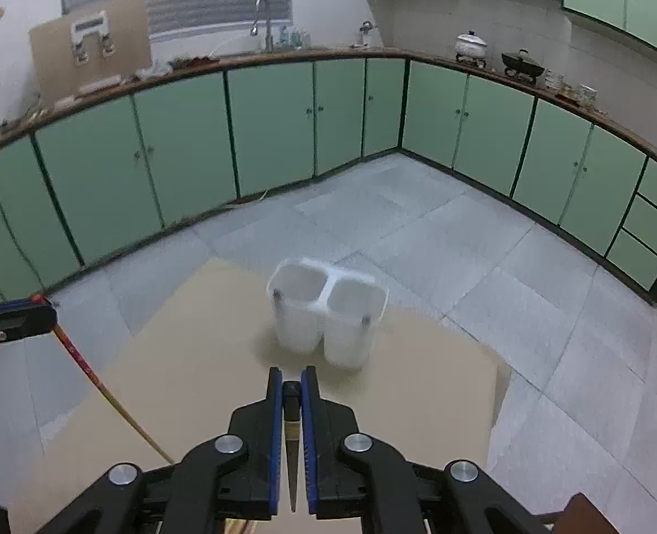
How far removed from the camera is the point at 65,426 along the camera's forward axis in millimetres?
361

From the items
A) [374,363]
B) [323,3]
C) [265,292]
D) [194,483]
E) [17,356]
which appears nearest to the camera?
[194,483]

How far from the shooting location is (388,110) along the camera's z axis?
7.146ft

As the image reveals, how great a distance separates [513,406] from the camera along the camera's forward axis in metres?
0.96

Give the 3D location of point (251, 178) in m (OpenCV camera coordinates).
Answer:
(-0.394, -0.469, 1.728)

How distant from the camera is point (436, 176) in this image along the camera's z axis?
2.21 m

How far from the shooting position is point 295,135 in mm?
1751

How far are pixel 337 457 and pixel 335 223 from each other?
64.87 inches

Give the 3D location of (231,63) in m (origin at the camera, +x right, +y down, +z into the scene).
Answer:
(-0.408, -0.928, 1.310)

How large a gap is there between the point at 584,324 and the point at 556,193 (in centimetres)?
84.1

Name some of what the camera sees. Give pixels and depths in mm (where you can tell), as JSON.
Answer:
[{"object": "white two-compartment holder", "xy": [327, 313], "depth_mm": 413}, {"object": "black chopstick", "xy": [292, 445]}]

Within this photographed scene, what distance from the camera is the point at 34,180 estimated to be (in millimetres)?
943

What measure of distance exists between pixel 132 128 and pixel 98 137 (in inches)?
5.94

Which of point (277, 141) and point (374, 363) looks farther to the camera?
point (277, 141)

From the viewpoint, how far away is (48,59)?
0.87 m

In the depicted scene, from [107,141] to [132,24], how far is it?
58.8 cm

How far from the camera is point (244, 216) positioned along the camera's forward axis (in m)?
1.72

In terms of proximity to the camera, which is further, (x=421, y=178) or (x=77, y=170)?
(x=421, y=178)
